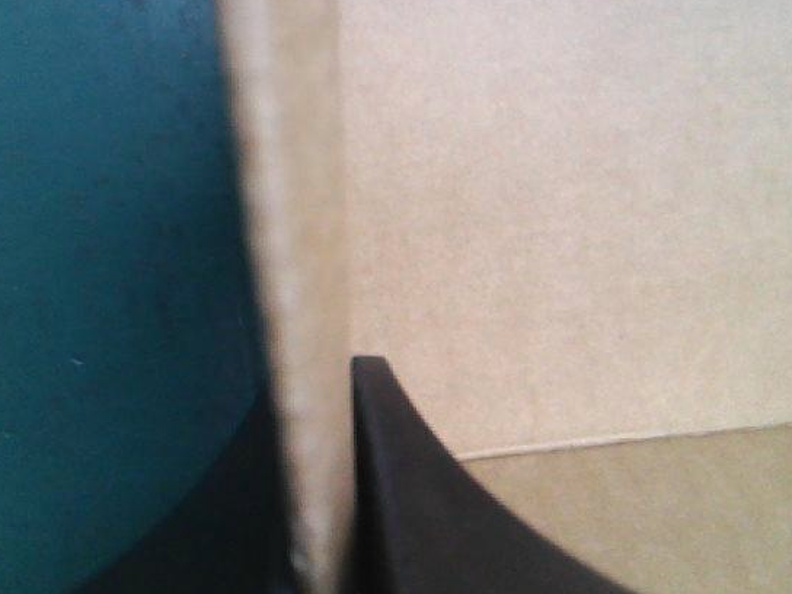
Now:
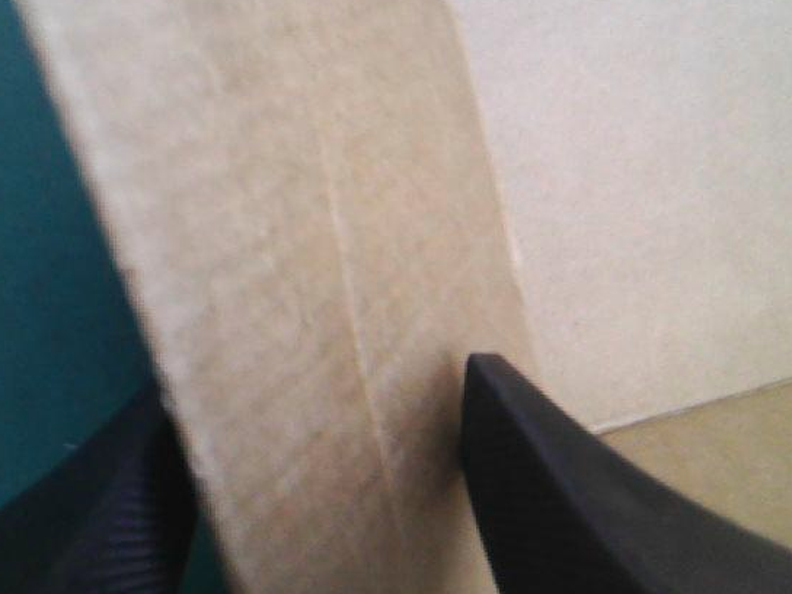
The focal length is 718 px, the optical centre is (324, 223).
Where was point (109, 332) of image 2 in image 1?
[139, 263]
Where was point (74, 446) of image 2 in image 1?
[85, 370]
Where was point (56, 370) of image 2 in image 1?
[80, 292]
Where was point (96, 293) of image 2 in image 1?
[134, 223]
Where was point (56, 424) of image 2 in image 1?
[71, 345]
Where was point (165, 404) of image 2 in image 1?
on the gripper
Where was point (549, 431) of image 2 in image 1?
on the gripper
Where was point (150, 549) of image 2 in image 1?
on the gripper
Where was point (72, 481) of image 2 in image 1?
on the gripper
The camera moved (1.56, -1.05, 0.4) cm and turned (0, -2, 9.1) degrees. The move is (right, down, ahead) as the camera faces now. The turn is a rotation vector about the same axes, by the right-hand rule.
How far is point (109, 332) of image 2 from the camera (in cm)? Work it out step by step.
Match in image 1: (139, 263)
Lens distortion: small
With the camera's turn undone = (139, 263) rotated by (0, 2, -9.1) degrees = (174, 289)
Disparity in x = 174 - 109 = 65 px
Pixels from centre = 174 - 324 = -150 px
Depth = (focal length × move right - pixels from centre × move ahead) / disparity = (718 × 1.56 - (-150) × 0.4) / 65 = (1120.08 - (-60)) / 65 = 1180.08 / 65 = 18.2 cm
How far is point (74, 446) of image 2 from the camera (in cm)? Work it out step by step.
Match in image 1: (85, 370)
Lens distortion: small
With the camera's turn undone = (85, 370) rotated by (0, 2, -9.1) degrees = (138, 402)
Disparity in x = 138 - 74 = 64 px
Pixels from centre = 138 - 324 = -186 px
Depth = (focal length × move right - pixels from centre × move ahead) / disparity = (718 × 1.56 - (-186) × 0.4) / 64 = (1120.08 - (-74.4)) / 64 = 1194.48 / 64 = 18.7 cm
